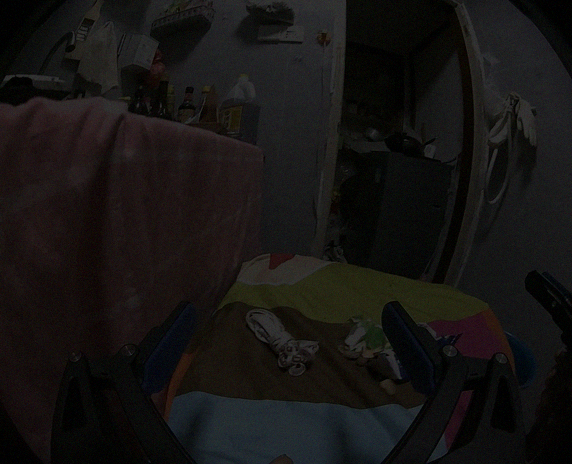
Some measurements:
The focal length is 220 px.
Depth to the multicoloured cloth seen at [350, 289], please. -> Measured from the camera, the multicoloured cloth seen at [350, 289] is 36.2 centimeters away.
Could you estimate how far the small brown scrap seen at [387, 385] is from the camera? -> The small brown scrap seen at [387, 385] sits 17.3 centimeters from the camera.
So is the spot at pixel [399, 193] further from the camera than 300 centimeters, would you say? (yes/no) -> No.
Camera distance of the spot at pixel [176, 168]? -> The camera is separated from the spot at pixel [176, 168] by 19.2 centimeters.
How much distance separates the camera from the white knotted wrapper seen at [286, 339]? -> From the viewpoint of this photo, the white knotted wrapper seen at [286, 339] is 21.5 centimeters away.
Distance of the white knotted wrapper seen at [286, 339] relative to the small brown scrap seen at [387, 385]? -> The segment joining the small brown scrap seen at [387, 385] and the white knotted wrapper seen at [286, 339] has a length of 12.3 centimeters.
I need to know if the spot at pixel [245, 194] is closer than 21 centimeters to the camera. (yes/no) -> No.
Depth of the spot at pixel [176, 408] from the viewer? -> From the lens, the spot at pixel [176, 408] is about 13.2 centimeters away.
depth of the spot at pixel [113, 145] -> The image puts the spot at pixel [113, 145] at a depth of 9.7 centimeters.
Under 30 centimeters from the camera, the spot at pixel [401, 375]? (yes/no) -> Yes.
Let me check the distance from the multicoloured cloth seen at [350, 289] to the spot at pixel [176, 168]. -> Measured point to point, the multicoloured cloth seen at [350, 289] and the spot at pixel [176, 168] are 31.9 centimeters apart.
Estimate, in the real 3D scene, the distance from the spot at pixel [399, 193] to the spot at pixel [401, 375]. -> Between the spot at pixel [399, 193] and the spot at pixel [401, 375], the distance is 111.1 centimeters.
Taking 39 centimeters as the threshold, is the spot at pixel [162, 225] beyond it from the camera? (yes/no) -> No.
